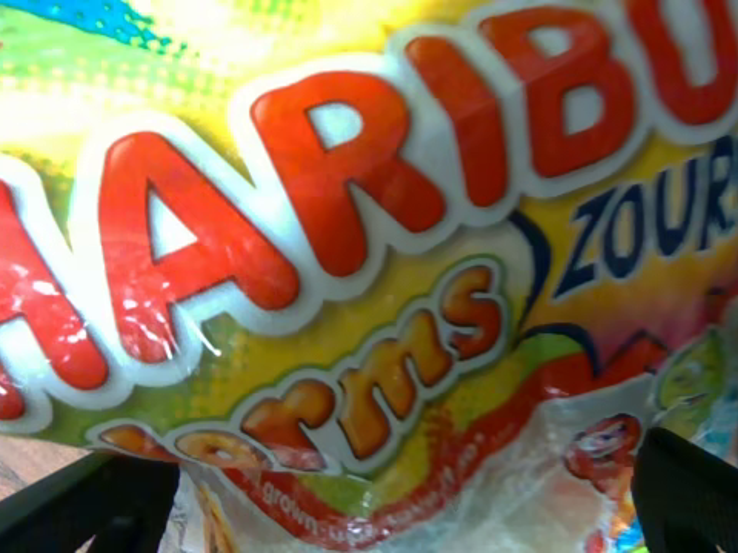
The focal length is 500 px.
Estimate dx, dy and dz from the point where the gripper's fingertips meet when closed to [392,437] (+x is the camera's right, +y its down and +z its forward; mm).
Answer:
(-2, -13, -32)

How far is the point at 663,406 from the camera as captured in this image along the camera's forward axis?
7.7cm

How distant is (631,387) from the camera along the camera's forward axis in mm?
73

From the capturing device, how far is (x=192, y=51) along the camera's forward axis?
1.92 inches

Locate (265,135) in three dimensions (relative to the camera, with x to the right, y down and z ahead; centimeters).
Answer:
(-1.0, -1.4, 4.9)

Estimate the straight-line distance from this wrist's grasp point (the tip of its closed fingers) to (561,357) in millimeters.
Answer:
41

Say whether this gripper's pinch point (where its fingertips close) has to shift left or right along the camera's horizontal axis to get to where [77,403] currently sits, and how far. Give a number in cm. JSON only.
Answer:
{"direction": "left", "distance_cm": 3.6}

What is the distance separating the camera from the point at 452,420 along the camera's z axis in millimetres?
66

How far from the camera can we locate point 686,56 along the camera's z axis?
0.192 ft

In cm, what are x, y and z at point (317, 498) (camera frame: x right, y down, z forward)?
(-0.7, 3.0, 6.9)

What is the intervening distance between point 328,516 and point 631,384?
4.9 centimetres

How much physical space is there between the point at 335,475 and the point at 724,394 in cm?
6.9

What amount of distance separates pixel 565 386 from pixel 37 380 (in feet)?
0.213

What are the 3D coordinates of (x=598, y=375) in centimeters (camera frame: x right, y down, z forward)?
(3.3, 1.4, 7.0)

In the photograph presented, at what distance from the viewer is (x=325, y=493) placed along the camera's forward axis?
6.8cm

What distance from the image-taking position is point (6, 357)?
0.053m

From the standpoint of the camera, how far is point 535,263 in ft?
0.200

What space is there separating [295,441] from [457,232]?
3.1 centimetres

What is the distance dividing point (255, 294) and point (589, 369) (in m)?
0.048

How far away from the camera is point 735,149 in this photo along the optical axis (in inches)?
2.58

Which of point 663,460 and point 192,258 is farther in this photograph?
point 663,460

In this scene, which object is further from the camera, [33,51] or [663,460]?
[663,460]
